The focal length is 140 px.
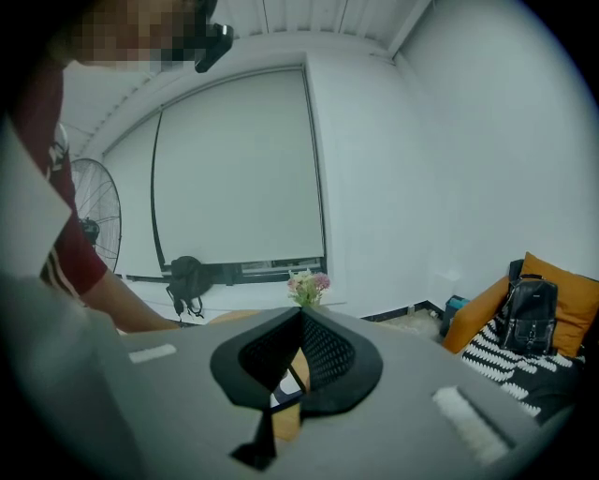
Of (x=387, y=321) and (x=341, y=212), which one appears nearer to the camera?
(x=341, y=212)

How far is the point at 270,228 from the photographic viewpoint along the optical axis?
1.112m

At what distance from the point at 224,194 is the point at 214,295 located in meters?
0.851

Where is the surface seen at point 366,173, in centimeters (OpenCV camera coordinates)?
(45.0, -44.9, 88.2)

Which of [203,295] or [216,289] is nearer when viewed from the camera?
[203,295]

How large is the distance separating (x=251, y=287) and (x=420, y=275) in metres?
1.493

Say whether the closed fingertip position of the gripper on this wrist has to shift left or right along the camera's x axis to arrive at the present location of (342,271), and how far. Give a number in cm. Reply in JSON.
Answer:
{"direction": "right", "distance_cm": 29.4}

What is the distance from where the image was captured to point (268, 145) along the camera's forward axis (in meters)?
1.022

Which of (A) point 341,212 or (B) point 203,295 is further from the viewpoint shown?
(B) point 203,295

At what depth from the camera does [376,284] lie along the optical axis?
0.993 meters

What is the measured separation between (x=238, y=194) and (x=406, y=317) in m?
1.832

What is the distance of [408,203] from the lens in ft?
3.004

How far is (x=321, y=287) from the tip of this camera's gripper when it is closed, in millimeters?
347

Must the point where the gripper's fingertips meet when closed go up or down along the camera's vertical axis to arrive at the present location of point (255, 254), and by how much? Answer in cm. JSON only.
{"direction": "down", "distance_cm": 8.0}

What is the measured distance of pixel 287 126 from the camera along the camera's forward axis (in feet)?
3.285

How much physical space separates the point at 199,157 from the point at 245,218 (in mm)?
748

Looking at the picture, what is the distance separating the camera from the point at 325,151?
0.858 metres

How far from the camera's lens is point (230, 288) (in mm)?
1159

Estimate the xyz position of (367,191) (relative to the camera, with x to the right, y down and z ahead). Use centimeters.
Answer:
(45.4, -32.3, 89.9)

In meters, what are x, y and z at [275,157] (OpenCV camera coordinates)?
(-0.208, -0.655, 1.037)

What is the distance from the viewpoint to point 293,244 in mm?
1133

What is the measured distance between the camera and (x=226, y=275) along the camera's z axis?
3.910 ft

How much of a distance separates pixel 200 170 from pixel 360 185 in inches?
52.43

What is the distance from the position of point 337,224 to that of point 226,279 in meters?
1.079

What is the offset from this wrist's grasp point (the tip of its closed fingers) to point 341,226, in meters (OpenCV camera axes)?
(0.272, -0.134, 0.817)
